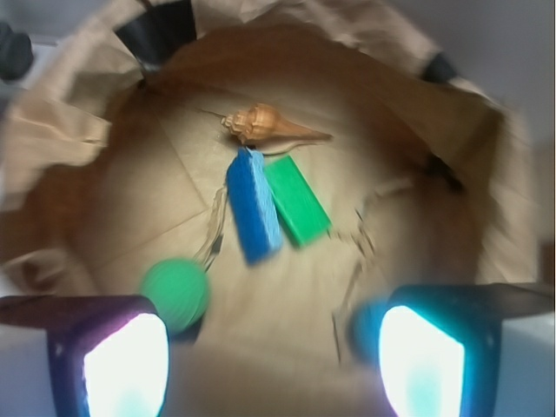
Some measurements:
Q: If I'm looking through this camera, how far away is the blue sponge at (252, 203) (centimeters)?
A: Estimated at 18.9 centimeters.
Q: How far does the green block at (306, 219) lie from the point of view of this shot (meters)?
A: 0.207 meters, roughly.
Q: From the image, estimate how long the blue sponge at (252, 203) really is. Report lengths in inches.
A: It measures roughly 3.0 inches.
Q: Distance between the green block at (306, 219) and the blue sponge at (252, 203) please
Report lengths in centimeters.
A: 4.3 centimeters or so.
